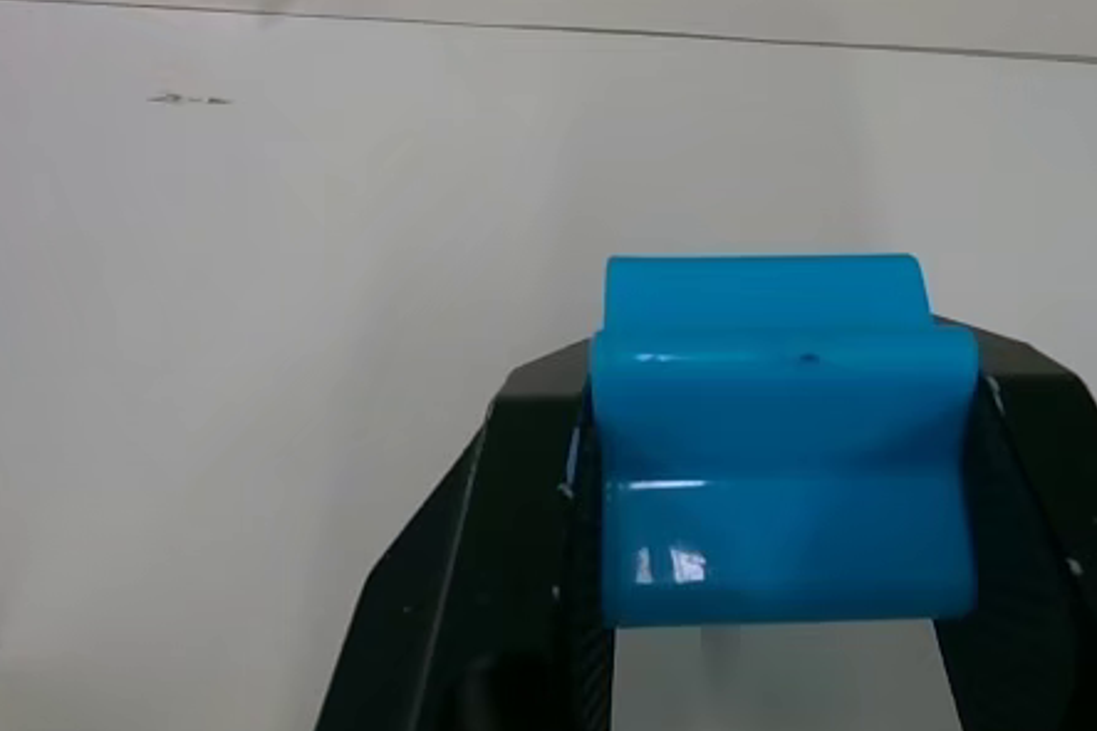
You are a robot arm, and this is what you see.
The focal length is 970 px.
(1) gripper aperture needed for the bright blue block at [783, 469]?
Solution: Just about 2.9 centimeters.
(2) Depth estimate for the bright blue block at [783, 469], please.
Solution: That's 7.7 centimeters.
